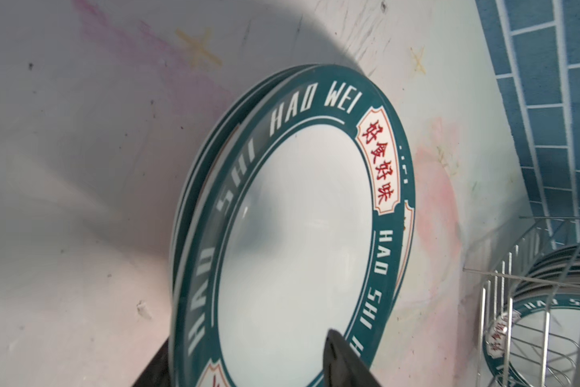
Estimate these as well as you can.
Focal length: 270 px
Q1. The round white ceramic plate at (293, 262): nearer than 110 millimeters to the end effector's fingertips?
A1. yep

